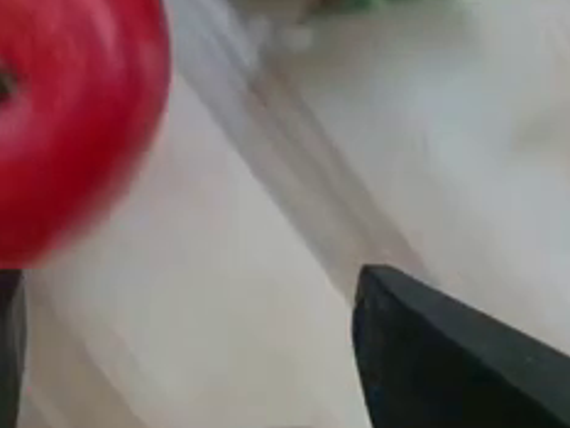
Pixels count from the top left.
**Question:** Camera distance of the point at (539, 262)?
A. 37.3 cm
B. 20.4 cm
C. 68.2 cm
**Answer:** B.

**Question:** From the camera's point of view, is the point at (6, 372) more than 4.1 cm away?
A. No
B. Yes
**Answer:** B.

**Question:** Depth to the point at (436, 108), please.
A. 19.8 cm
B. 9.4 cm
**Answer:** A.

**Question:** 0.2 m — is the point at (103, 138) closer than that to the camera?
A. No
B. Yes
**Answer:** B.

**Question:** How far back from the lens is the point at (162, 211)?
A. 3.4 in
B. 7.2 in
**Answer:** B.

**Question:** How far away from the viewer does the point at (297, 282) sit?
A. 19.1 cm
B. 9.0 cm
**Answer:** A.

